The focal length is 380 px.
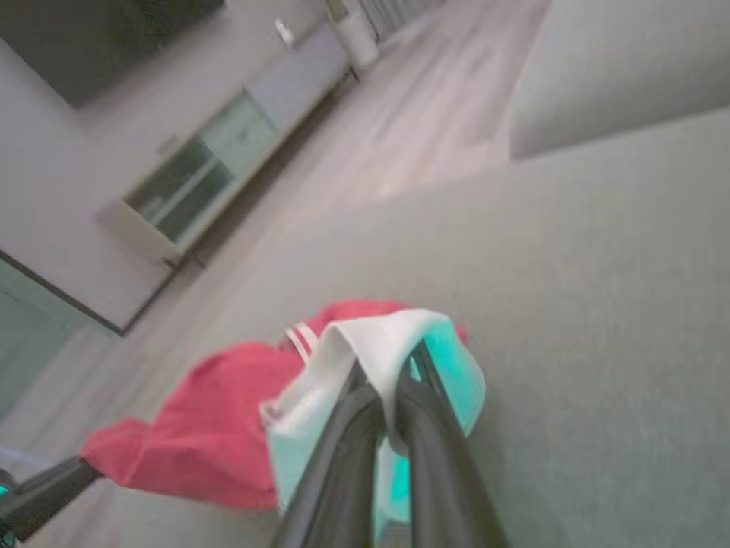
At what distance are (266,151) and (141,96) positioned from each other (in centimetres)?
75.6

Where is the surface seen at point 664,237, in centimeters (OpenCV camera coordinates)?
(19.6, -2.4, 23.3)

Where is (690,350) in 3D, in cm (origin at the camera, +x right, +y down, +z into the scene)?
(17.1, 4.0, 18.0)

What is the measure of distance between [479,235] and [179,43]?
2820 mm

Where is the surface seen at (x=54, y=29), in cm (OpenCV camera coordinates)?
(-153.2, -120.7, 194.2)

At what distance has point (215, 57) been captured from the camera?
2.615 m

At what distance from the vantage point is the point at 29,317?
7.535ft

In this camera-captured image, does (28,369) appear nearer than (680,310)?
No

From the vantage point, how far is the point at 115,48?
2.135 m

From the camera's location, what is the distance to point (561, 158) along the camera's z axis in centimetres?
36.9

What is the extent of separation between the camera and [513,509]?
0.183 meters

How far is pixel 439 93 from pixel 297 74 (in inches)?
48.54

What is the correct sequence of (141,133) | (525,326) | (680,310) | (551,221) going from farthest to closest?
(141,133) > (551,221) > (525,326) > (680,310)

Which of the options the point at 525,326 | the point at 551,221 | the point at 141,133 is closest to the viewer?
the point at 525,326

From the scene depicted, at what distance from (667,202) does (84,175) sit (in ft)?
8.654

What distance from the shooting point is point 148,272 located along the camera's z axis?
240.7cm

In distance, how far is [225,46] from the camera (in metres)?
2.655

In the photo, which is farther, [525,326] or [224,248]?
[224,248]

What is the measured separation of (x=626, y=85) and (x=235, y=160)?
87.22 inches

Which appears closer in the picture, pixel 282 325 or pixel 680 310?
pixel 680 310

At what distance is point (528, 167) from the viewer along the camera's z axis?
39.3cm

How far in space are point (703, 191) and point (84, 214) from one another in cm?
264.7

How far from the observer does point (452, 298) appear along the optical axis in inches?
12.14
